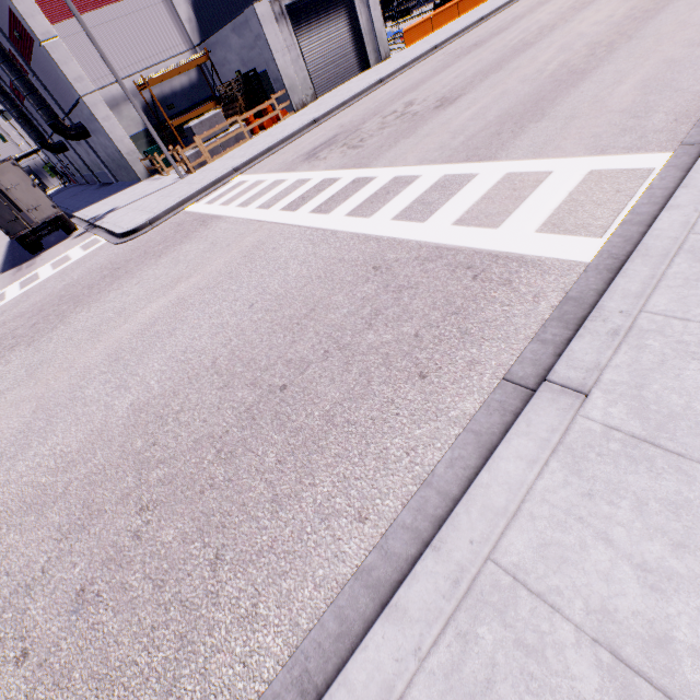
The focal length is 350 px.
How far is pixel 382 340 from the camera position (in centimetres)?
452

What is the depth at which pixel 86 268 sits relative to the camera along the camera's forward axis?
1284cm

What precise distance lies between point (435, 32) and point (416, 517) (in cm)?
3326

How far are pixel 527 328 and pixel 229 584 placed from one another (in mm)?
3838

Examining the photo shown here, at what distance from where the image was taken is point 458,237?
5.60m

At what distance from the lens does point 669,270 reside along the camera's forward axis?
3391mm

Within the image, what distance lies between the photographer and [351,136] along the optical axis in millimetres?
12969

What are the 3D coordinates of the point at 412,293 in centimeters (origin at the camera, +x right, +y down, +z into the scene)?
(90, -80, 499)

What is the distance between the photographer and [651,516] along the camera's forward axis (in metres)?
2.15

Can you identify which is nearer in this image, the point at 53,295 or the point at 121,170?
the point at 53,295

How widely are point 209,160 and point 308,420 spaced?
63.5 feet

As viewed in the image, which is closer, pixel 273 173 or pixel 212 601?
pixel 212 601

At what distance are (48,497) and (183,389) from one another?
2.10 metres

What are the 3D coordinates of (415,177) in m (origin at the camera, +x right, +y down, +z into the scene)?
(1.49, -3.94, 8.00)

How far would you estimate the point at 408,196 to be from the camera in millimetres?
7406

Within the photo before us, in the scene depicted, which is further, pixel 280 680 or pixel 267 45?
pixel 267 45

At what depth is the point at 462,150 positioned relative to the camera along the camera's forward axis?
26.8ft

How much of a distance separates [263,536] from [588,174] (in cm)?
687

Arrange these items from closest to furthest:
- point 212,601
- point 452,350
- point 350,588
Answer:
point 350,588, point 212,601, point 452,350

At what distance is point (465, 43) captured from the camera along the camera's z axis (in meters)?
18.8

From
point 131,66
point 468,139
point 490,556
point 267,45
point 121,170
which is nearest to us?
point 490,556

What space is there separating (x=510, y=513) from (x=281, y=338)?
3867 millimetres

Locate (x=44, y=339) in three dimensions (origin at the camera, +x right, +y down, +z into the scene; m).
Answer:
(-7.89, -0.27, 9.03)
